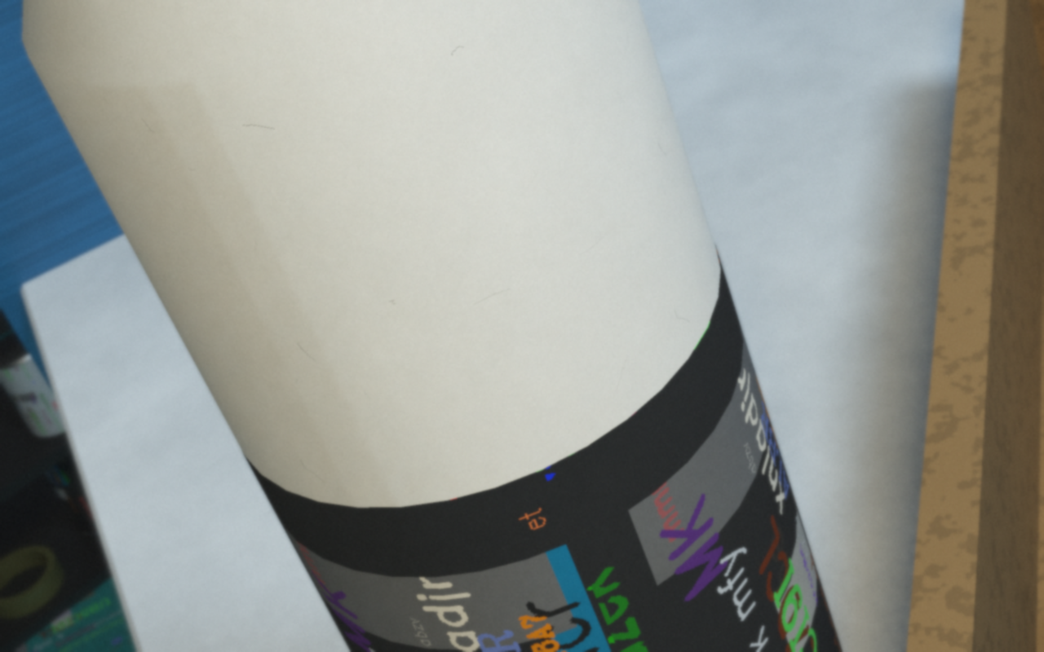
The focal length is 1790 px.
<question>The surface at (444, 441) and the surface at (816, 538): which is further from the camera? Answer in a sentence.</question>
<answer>Of the surface at (444, 441) and the surface at (816, 538), the one with the larger depth is the surface at (816, 538).</answer>
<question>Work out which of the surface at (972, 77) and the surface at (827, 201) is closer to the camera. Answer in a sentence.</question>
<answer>Of the surface at (972, 77) and the surface at (827, 201), the camera is closer to the surface at (972, 77).</answer>
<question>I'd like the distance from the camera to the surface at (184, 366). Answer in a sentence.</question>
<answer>From where the picture was taken, the surface at (184, 366) is about 62.5 cm away.</answer>
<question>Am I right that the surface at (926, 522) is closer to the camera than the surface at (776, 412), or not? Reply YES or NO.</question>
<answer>YES</answer>
